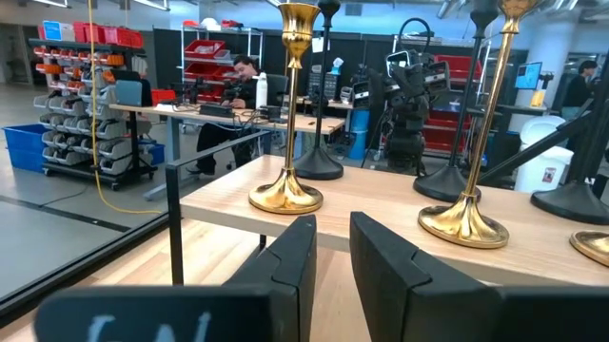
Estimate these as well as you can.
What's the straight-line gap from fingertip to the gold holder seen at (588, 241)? Roughly 25.6 centimetres.
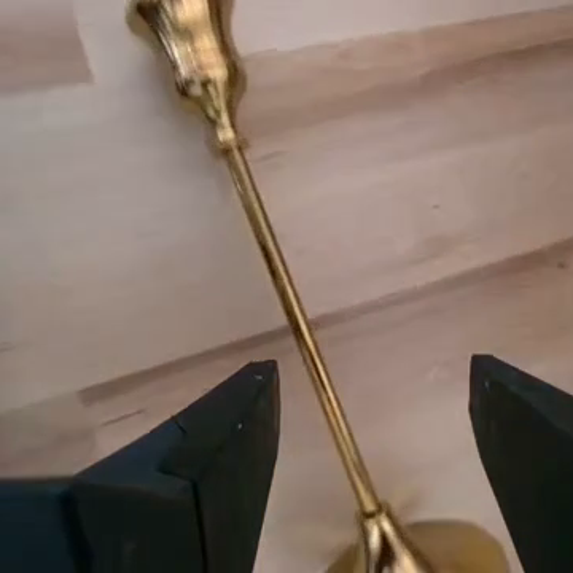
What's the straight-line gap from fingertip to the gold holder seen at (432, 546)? Roughly 12.2 centimetres.
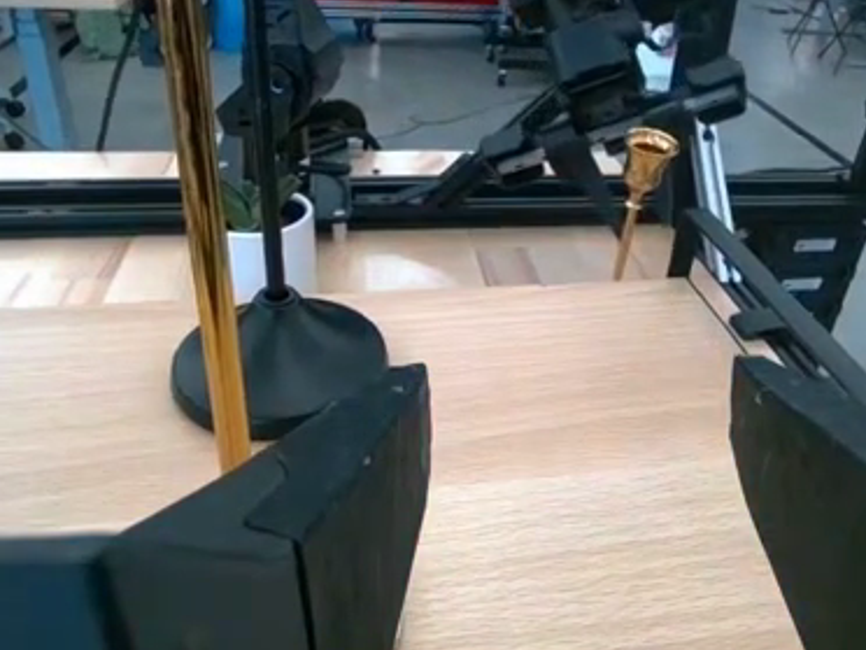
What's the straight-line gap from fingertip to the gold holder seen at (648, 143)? Roughly 40.5 centimetres.
